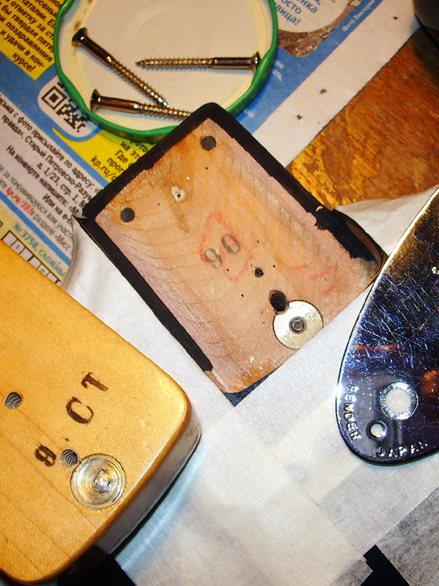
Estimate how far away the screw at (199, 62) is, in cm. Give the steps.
Edge pixels: (138, 65), (261, 59)
Real size ≈ 4.3 cm
Apparent size = sqrt((261 - 138)^2 + (65 - 59)^2) = 123 px
Focal length ≈ 790 px
Distance = focal length * real size / apparent size = 790 * 4.3 / 123 = 27.6 cm
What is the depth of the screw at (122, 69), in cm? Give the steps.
Edge pixels: (79, 29), (167, 108)
Real size ≈ 4.2 cm
Apparent size = sqrt((167 - 79)^2 + (108 - 29)^2) = 118 px
Distance = focal length * real size / apparent size = 790 * 4.2 / 118 = 28.1 cm
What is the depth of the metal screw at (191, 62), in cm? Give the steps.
Edge pixels: (137, 65), (261, 58)
Real size ≈ 4.4 cm
Apparent size = sqrt((261 - 137)^2 + (65 - 58)^2) = 124 px
Distance = focal length * real size / apparent size = 790 * 4.4 / 124 = 28.0 cm
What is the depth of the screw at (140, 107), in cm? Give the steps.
Edge pixels: (90, 98), (183, 119)
Real size ≈ 3.4 cm
Apparent size = sqrt((183 - 90)^2 + (119 - 98)^2) = 95 px
Distance = focal length * real size / apparent size = 790 * 3.4 / 95 = 28.3 cm
